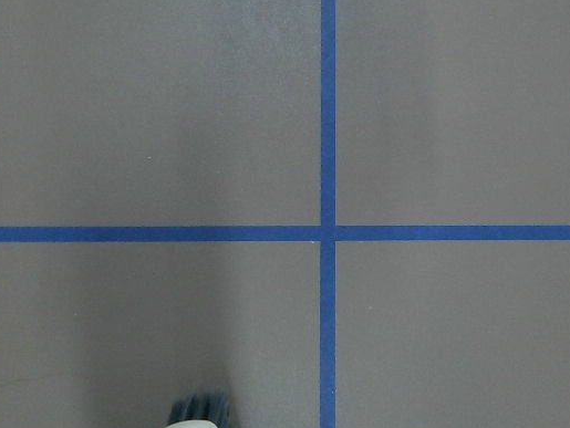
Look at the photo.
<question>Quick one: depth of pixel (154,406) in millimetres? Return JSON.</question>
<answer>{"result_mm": 331}</answer>
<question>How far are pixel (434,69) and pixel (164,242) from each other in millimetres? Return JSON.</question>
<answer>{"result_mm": 210}</answer>
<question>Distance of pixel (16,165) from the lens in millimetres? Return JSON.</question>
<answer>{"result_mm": 334}</answer>
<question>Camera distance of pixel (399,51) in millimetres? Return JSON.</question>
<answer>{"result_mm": 333}</answer>
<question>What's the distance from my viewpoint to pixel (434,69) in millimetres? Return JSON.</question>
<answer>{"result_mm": 333}</answer>
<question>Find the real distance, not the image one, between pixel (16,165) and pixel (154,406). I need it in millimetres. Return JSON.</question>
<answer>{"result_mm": 178}</answer>
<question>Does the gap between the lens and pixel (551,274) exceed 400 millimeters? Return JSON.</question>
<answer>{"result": false}</answer>
